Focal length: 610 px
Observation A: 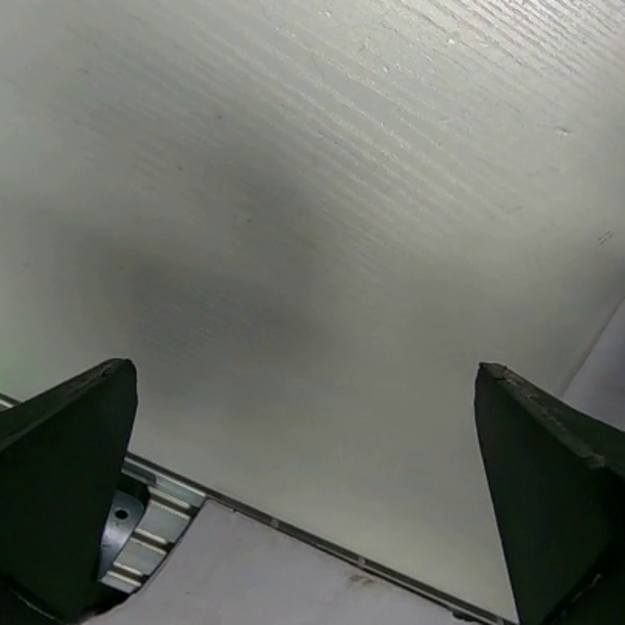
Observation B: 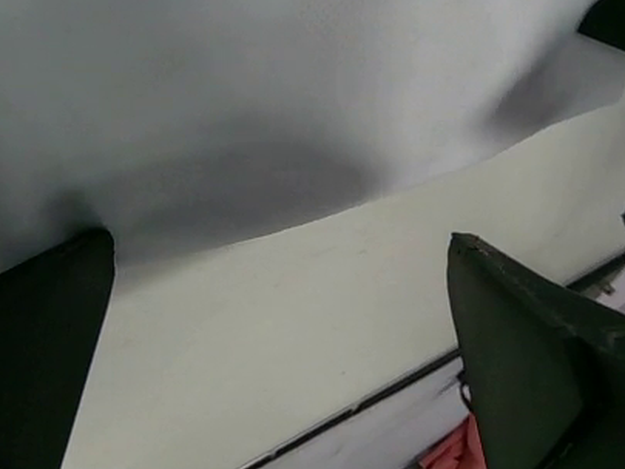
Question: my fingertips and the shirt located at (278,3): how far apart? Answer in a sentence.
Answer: The fingertips are 5.7 cm from the shirt located at (278,3).

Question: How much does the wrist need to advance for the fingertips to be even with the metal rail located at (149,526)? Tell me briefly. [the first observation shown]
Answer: Looks like 3.0 cm.

